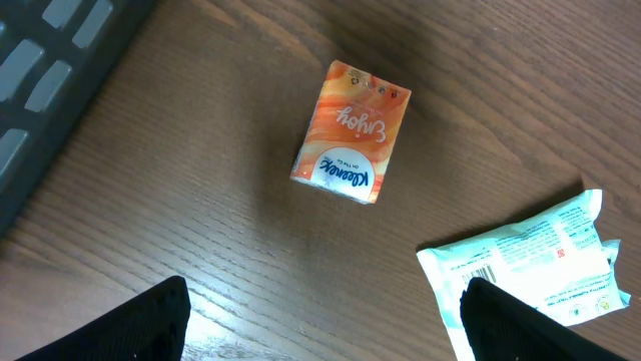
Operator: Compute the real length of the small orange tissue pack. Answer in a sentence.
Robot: I make the small orange tissue pack about 7.3 cm.
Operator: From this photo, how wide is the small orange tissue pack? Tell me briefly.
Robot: Close to 5.1 cm.
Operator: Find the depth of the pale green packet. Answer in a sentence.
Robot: I'd say 20.9 cm.
